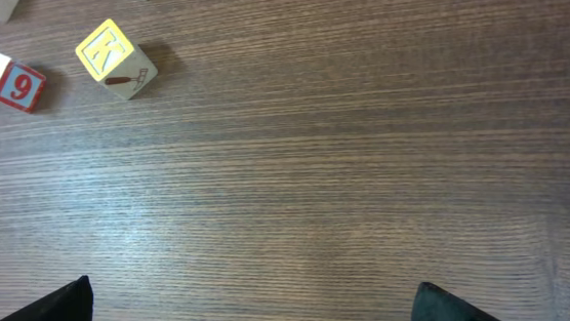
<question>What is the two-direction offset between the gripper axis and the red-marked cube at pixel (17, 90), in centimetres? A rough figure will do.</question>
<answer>It's 16 centimetres left and 3 centimetres up in the gripper's frame.</answer>
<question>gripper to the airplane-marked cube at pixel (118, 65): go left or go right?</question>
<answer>Looks like left.</answer>
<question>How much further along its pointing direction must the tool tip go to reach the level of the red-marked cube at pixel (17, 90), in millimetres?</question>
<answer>The red-marked cube at pixel (17, 90): 152 millimetres.</answer>
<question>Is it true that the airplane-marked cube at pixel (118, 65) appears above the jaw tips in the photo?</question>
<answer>Yes.</answer>
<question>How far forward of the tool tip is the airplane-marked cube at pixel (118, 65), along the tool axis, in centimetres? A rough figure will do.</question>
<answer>Estimated 13 centimetres.</answer>
